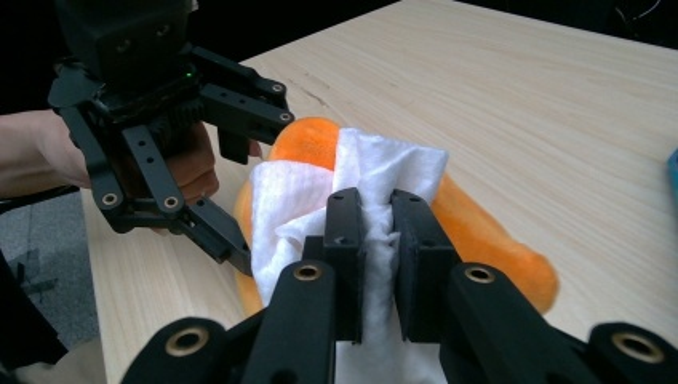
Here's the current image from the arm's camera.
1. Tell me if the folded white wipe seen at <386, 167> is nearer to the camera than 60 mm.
No
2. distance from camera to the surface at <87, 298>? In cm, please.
106.9 cm
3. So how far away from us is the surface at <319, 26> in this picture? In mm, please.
677 mm
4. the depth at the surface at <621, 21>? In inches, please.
51.7 in
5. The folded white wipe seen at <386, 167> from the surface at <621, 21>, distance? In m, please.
1.720 m
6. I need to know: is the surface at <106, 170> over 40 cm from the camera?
No
